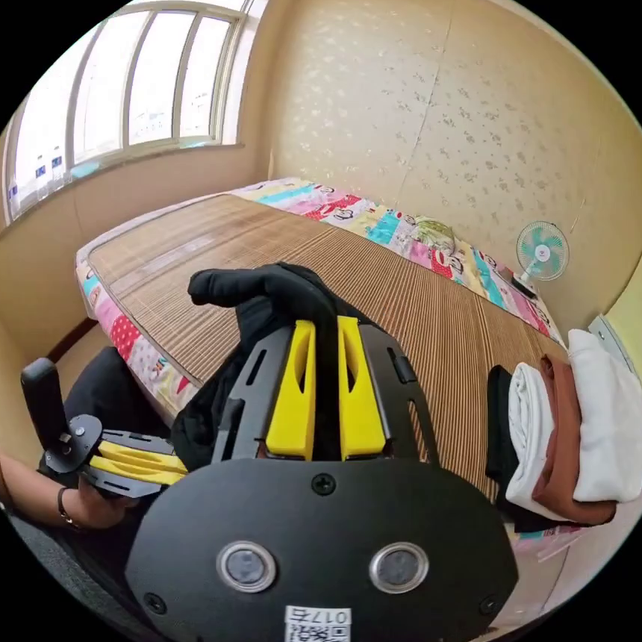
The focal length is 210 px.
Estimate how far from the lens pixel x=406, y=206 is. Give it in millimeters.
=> 1316mm.
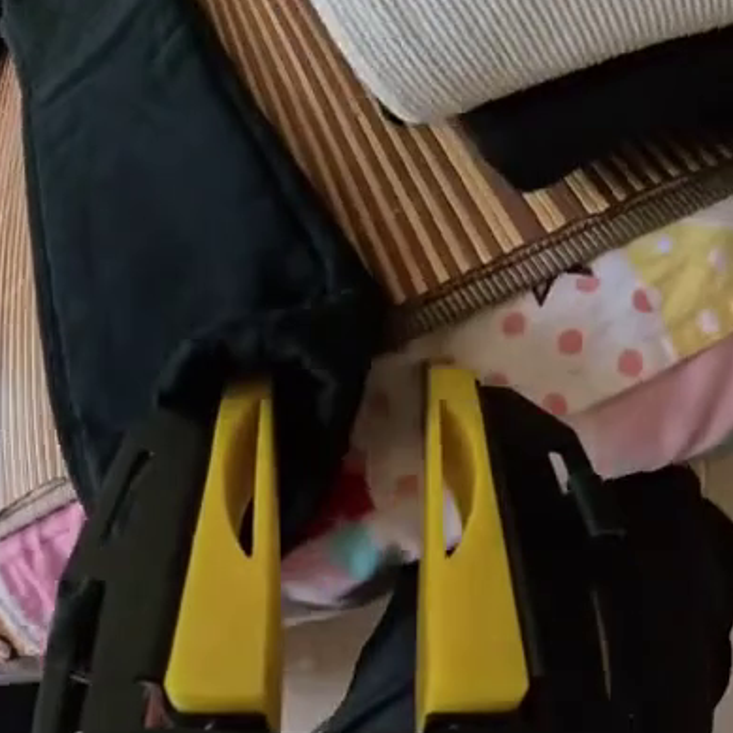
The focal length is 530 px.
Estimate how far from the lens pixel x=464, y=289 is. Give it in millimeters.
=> 177mm.
